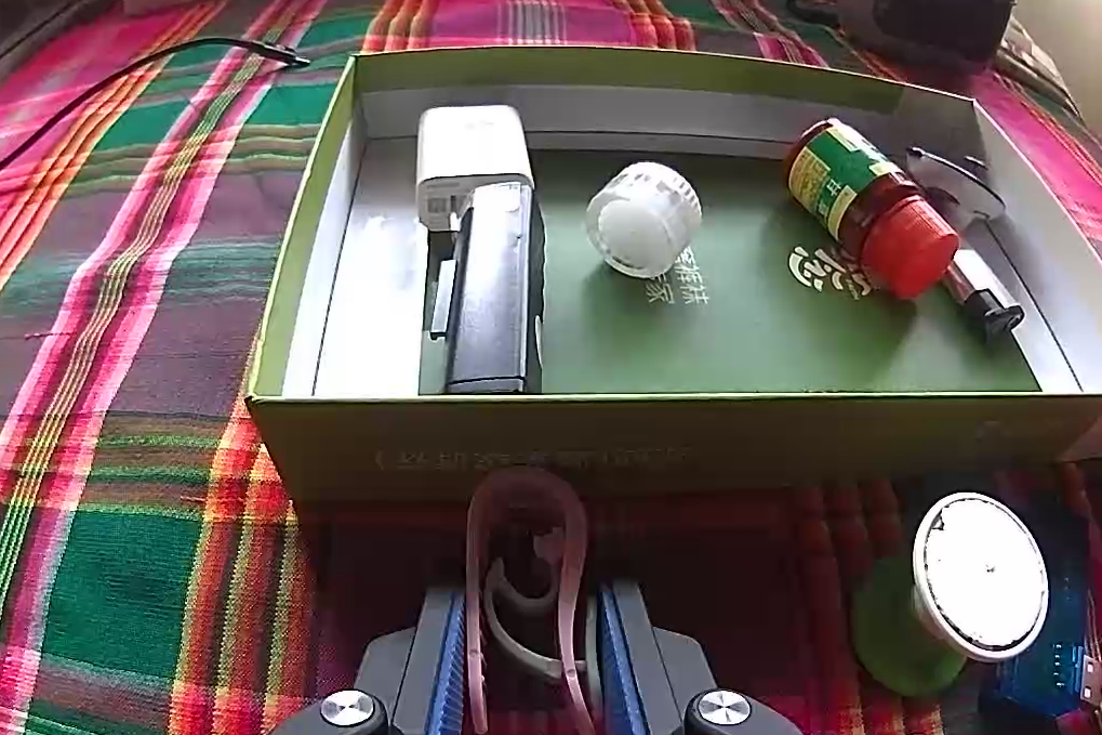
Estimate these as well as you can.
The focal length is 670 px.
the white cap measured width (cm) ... 3.1
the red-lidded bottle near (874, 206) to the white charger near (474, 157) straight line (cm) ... 11.6
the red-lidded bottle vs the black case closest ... black case
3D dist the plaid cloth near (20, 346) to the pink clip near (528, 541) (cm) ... 16.6
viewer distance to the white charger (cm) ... 17.7
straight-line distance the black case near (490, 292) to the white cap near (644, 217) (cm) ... 5.1
